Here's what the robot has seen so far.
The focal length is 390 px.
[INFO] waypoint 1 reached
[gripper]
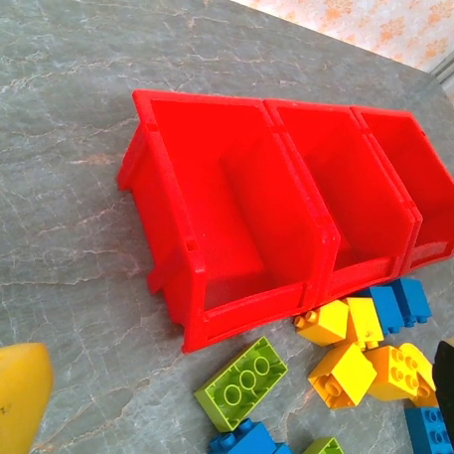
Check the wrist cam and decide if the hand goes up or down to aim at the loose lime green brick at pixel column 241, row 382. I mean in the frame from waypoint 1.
down
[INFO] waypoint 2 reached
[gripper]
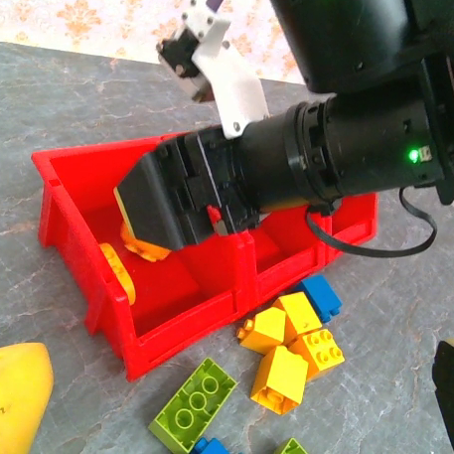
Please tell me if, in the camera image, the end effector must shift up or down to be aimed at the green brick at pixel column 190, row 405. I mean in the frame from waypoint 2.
down
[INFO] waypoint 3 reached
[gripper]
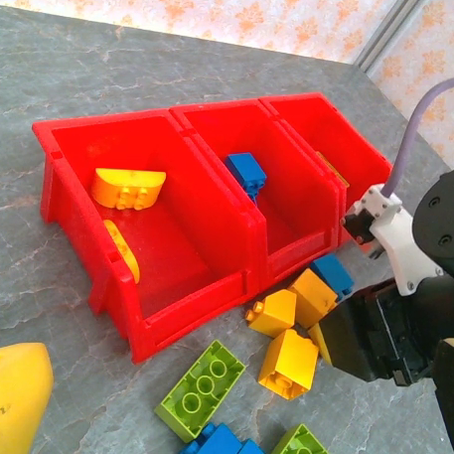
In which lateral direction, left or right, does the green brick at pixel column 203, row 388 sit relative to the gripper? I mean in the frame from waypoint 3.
left
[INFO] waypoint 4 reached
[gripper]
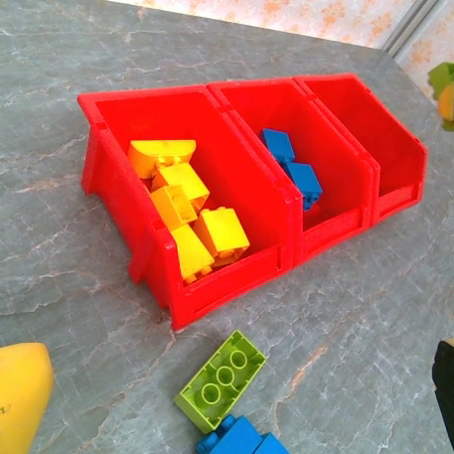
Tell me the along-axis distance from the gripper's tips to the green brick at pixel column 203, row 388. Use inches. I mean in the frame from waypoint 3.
5.1
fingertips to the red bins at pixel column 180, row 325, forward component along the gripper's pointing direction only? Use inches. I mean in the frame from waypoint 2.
6.2
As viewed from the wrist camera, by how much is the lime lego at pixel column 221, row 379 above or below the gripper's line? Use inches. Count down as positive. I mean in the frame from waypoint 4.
+5.9
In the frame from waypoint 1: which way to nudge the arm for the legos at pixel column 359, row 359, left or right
right
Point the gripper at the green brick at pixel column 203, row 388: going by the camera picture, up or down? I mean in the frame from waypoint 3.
down
